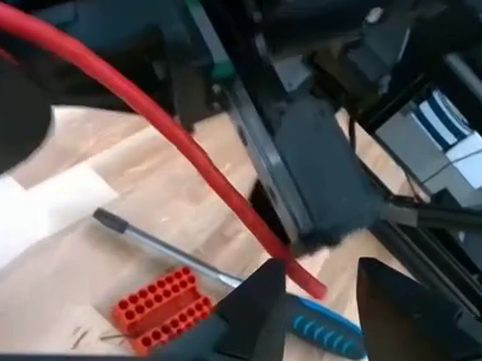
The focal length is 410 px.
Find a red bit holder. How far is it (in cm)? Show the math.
Position in the image: (168, 305)
Opposite edges: (124, 334), (197, 288)
Apparent size = √((197 - 124)² + (334 - 288)²) = 86 px
True size ≈ 6.4 cm
Distance = focal length · true size / apparent size = 410 · 6.4 / 86 = 30.5 cm
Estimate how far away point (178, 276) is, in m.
0.32
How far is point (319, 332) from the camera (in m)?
0.34
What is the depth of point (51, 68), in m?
0.11
